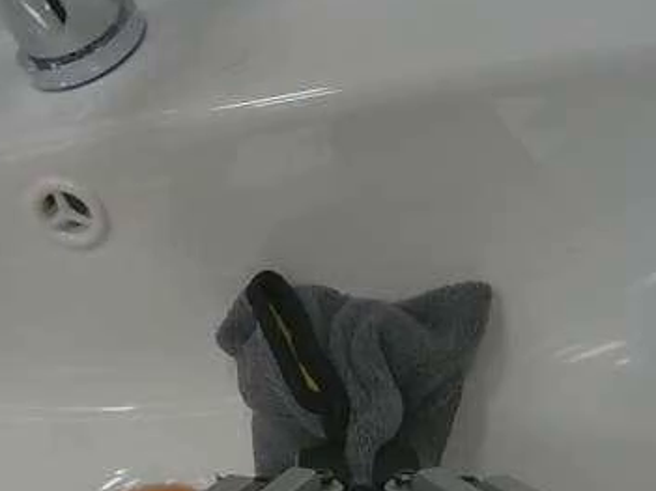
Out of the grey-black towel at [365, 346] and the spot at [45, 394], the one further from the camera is the spot at [45, 394].
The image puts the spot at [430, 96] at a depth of 21.5 centimeters.
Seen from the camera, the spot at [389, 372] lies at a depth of 20.4 centimeters.
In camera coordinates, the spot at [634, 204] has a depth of 20.6 centimeters.
